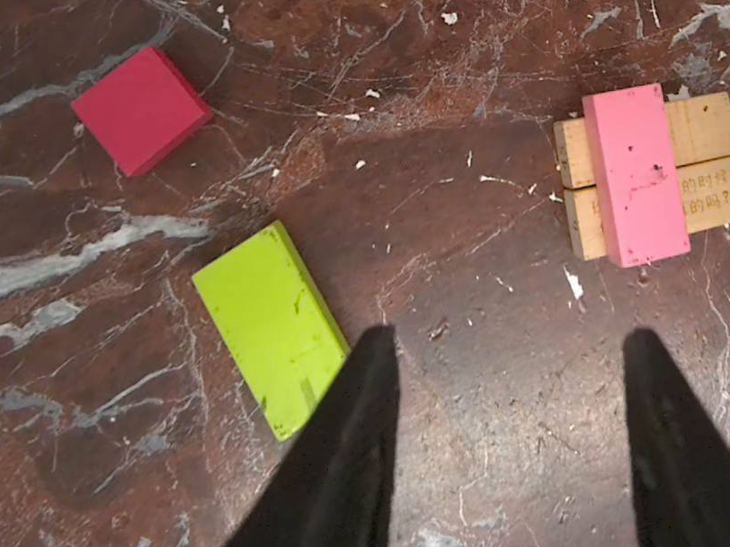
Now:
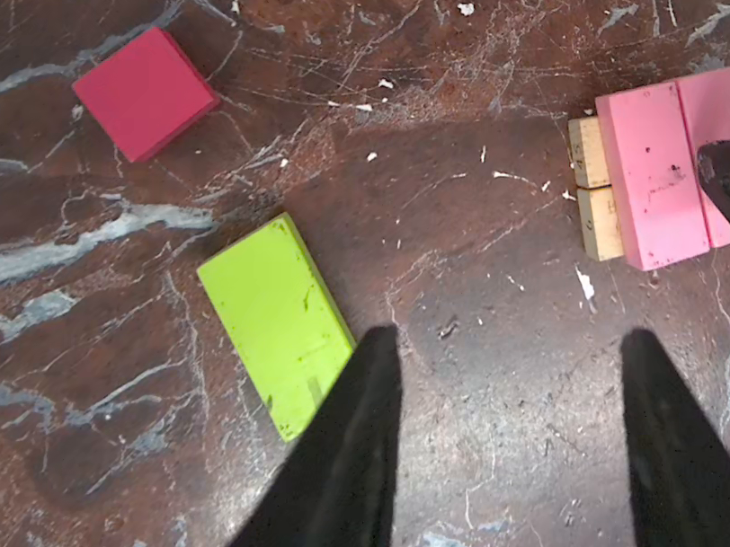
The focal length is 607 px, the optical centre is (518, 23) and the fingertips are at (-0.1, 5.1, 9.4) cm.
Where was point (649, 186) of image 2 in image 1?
[631, 184]
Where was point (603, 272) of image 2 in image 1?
[591, 271]
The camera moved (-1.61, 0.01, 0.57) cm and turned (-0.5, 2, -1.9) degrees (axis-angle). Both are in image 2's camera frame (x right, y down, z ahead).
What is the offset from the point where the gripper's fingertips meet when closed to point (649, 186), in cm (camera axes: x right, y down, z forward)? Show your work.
Match in image 1: (631, 184)
Lens distortion: small
Without the rotation = (631, 184) rotated by (0.5, -2, 1.9) degrees = (604, 181)
Shift in x = 604 - 649 = -45 px
Pixels from centre = 604 - 518 = 86 px
Depth = (focal length × move right - pixels from centre × move ahead) / shift = (607 × (-1.61) - 86 × 0.57) / (-45) = (-977.27 - 49.02) / (-45) = -1026.29 / (-45) = 22.8 cm
Right of the camera ≈ 4.9 cm
Down from the camera ≈ 5.8 cm
Offset = (right, down, depth) - fingertips = (4.9, 5.8, 22.8) - (-0.1, 5.1, 9.4) = (5.0, 0.7, 13.4) cm
Between the fingers? no
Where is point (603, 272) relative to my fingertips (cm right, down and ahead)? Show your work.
Match in image 1: (591, 271)
Lens distortion: small
Without the rotation = (591, 271) rotated by (0.5, -2, 1.9) degrees = (561, 266)
Shift in x = 561 - 603 = -42 px
Pixels from centre = 561 - 518 = 43 px
Depth = (focal length × move right - pixels from centre × move ahead) / shift = (607 × (-1.61) - 43 × 0.57) / (-42) = (-977.27 - 24.51) / (-42) = -1001.78 / (-42) = 23.9 cm
Right of the camera ≈ 3.3 cm
Down from the camera ≈ 9.2 cm
Offset = (right, down, depth) - fingertips = (3.3, 9.2, 23.9) - (-0.1, 5.1, 9.4) = (3.4, 4.1, 14.5) cm
Between the fingers? no
